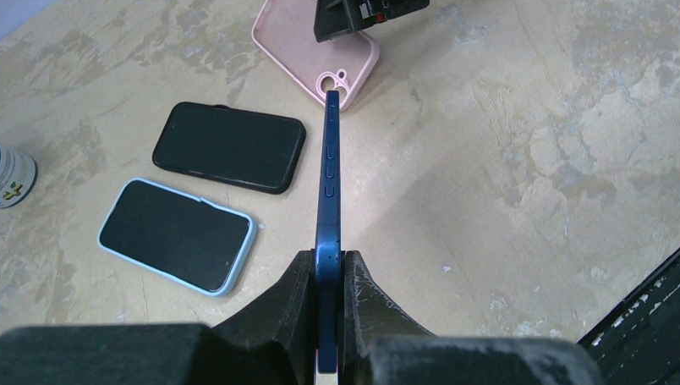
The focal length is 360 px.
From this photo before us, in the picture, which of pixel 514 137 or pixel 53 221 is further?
pixel 53 221

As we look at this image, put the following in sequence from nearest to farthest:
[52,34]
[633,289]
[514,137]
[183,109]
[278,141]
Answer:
[633,289] < [514,137] < [278,141] < [183,109] < [52,34]

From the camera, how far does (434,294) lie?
0.279 m

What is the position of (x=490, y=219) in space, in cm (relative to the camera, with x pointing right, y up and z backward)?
(12.2, -2.2, -28.9)

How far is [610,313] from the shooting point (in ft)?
0.815

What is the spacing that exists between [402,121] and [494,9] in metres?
0.150

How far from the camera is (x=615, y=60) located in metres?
0.310

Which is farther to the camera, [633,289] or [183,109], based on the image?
[183,109]

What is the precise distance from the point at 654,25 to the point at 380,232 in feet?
1.003

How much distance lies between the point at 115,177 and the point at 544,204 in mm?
411

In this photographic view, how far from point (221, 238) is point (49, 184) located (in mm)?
231

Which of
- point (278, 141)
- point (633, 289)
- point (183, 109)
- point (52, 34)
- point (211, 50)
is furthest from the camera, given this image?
point (52, 34)

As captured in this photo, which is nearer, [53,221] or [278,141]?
[278,141]

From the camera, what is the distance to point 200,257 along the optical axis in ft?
1.044

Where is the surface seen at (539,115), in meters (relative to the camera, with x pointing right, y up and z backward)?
(0.173, 0.067, -0.308)

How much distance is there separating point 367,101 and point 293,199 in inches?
4.60

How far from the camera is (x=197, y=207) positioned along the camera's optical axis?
33.6 cm

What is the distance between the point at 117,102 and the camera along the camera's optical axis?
0.419 m

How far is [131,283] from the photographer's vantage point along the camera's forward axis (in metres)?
0.339

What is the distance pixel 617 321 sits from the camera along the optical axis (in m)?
0.244

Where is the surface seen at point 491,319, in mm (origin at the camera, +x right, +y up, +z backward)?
(113, -94, -265)

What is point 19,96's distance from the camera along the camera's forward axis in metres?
0.458

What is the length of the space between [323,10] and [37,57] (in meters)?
0.412
